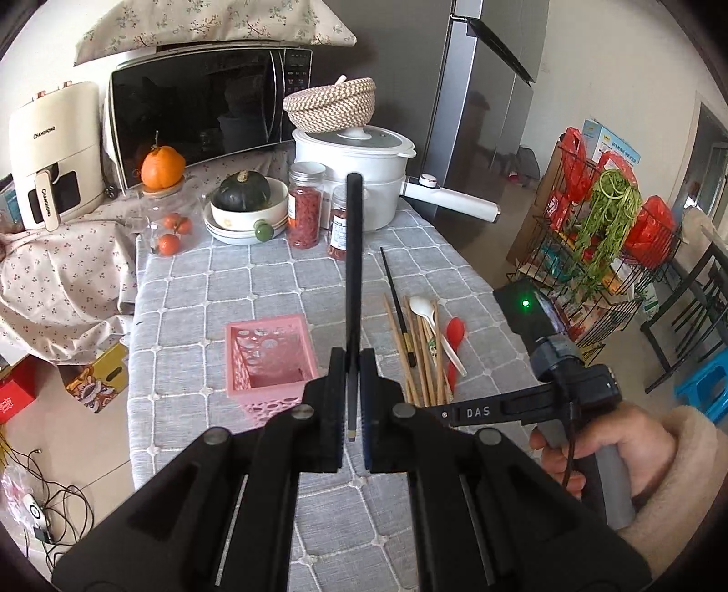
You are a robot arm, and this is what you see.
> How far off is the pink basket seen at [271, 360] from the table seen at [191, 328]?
14.3 centimetres.
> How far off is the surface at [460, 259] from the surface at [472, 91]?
39.9 centimetres.
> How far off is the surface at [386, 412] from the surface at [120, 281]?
62.8 centimetres.
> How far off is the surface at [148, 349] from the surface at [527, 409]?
41.6 centimetres.
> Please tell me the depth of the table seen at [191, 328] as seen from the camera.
33.8 centimetres.
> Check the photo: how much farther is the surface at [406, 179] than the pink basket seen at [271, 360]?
23.3 centimetres.
